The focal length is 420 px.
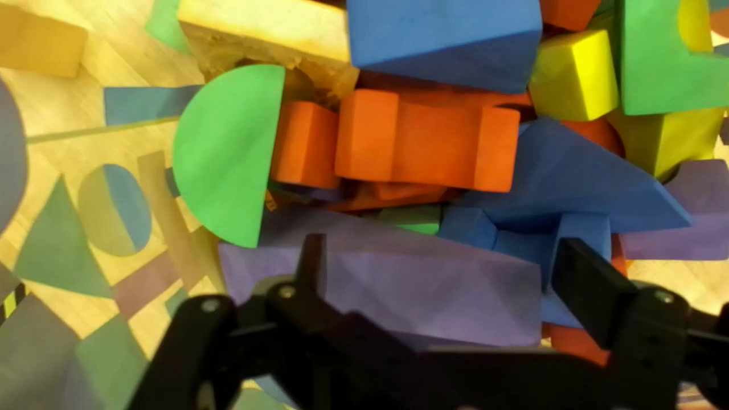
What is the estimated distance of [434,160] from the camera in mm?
182

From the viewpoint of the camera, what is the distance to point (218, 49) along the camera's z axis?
18.0 centimetres

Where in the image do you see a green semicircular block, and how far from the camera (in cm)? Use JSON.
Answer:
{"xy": [228, 153], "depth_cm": 17.4}

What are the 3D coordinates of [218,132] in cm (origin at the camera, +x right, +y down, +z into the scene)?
(-6.1, -3.0, 17.3)

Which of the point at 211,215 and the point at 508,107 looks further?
the point at 508,107

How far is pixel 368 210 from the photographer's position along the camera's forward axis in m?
0.243

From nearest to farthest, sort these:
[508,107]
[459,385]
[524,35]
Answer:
[459,385] < [524,35] < [508,107]

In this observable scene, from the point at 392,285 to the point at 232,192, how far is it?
79 mm

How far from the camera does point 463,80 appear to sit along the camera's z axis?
191 millimetres

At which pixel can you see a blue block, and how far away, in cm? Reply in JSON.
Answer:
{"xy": [443, 45], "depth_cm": 16.2}

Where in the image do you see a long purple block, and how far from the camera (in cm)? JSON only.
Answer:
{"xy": [433, 290], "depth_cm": 17.6}

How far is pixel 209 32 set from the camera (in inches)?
6.56

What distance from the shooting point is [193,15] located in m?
0.163

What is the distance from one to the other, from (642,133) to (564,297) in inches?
4.59

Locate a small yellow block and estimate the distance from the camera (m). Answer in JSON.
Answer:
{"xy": [576, 74], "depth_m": 0.187}

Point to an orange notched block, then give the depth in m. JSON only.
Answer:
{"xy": [433, 148], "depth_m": 0.180}

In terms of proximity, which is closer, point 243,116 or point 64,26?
point 243,116

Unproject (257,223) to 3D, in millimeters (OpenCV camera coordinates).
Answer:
(-46, 8, 180)

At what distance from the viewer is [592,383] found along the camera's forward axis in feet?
0.274

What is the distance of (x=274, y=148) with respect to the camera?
185 millimetres

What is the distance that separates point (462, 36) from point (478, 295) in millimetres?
102

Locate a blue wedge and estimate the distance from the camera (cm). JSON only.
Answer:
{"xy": [569, 177], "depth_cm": 19.0}

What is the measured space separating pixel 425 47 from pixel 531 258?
105 millimetres
